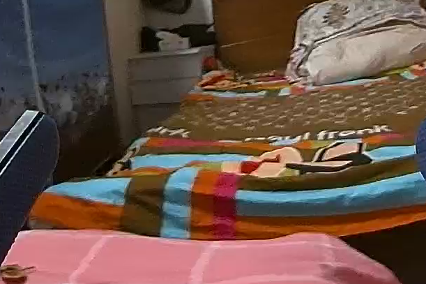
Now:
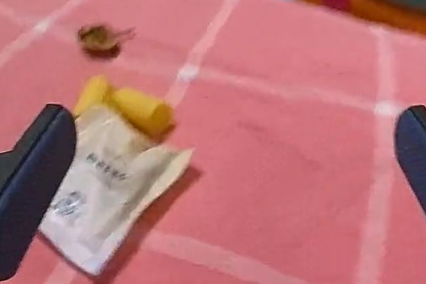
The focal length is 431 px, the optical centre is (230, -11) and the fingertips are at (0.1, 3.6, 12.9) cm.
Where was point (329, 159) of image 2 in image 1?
out of view
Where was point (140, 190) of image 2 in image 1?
out of view
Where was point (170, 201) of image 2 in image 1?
out of view
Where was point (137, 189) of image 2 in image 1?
out of view
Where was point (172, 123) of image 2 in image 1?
out of view
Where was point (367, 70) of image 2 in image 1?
[187, 269]
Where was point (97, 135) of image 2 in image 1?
out of view
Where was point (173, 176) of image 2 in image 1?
out of view
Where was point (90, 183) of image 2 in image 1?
out of view
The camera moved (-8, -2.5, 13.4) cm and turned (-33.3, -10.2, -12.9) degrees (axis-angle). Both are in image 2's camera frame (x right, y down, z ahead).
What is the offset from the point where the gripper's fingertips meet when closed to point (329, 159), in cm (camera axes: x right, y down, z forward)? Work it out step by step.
Same point in image 1: out of view, so can't triangulate
Depth by eye ~ 17.6 cm
Right of the camera ~ 4.4 cm
Down from the camera ~ 7.5 cm
From the fingertips = (right, down, depth) - fingertips = (4.4, 7.5, 17.6) - (0.1, 3.6, 12.9) = (4.3, 3.9, 4.7) cm
Would closing now pinch that exact spot? no
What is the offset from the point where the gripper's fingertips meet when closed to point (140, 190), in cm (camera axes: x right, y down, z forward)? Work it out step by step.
Same point in image 1: out of view, so can't triangulate
Depth by eye ~ 15.1 cm
Right of the camera ~ -3.5 cm
Down from the camera ~ 7.8 cm
From the fingertips = (right, down, depth) - fingertips = (-3.5, 7.8, 15.1) - (0.1, 3.6, 12.9) = (-3.6, 4.2, 2.2) cm
Would closing now pinch that exact spot? no
